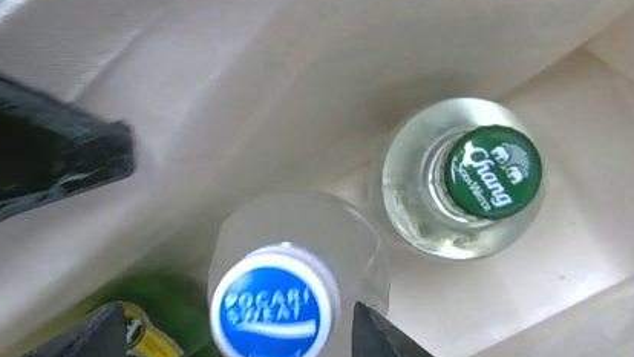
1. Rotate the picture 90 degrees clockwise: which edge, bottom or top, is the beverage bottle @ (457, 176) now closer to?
bottom
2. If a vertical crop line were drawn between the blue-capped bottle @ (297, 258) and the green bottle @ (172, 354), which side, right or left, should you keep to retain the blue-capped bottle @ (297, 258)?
right
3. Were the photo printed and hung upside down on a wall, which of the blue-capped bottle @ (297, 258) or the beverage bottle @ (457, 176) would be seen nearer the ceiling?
the blue-capped bottle
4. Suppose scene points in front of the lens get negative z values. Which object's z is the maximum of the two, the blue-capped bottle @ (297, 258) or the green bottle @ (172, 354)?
the blue-capped bottle
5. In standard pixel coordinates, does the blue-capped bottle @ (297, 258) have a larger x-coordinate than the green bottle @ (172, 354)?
yes
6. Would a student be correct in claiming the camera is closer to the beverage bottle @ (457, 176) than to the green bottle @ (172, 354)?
yes
